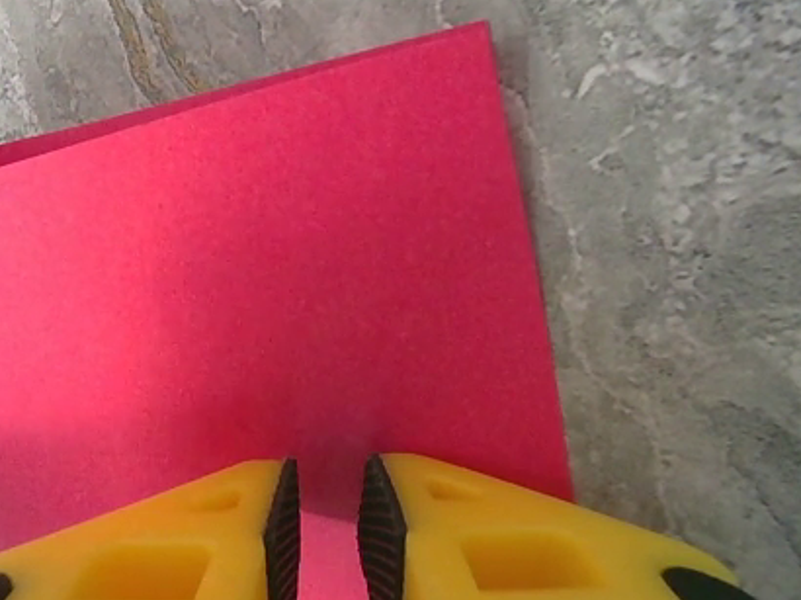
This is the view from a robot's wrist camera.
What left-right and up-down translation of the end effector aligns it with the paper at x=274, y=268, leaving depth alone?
left by 0.007 meters and up by 0.030 meters
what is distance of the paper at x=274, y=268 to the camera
0.082 meters
